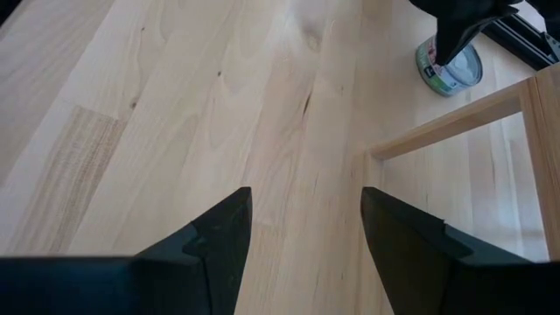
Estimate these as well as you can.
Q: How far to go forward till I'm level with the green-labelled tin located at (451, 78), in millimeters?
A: about 279 mm
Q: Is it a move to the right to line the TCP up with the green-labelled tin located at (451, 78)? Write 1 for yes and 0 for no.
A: 1
